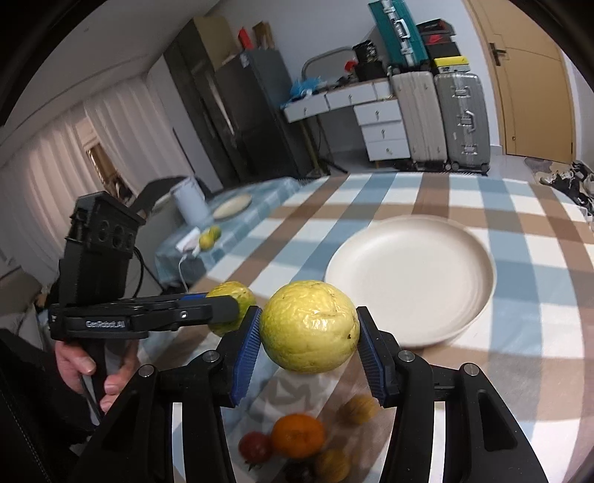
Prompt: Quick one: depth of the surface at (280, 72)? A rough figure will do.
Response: About 1.9 meters

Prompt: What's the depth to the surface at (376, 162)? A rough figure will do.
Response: About 2.0 meters

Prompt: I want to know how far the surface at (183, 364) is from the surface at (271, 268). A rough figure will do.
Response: About 0.2 meters

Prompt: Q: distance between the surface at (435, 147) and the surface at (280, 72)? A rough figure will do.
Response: About 1.8 meters

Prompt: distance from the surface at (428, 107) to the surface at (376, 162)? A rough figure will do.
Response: About 0.8 meters

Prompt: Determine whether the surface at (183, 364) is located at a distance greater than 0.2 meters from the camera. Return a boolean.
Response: True

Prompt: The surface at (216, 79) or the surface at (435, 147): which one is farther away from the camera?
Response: The surface at (216, 79)

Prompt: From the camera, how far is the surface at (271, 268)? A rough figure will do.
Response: About 0.4 meters

